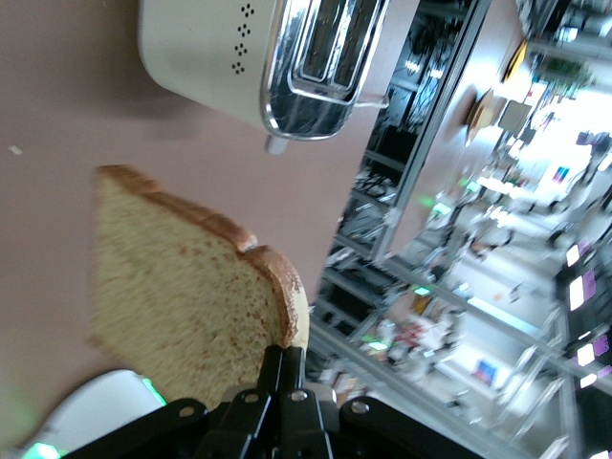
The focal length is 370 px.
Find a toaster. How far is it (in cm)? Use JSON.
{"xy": [281, 66], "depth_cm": 26.7}
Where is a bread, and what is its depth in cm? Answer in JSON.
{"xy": [192, 300], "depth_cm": 17.8}
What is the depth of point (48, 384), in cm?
44.5
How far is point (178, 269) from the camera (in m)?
0.18
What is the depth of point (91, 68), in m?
0.32
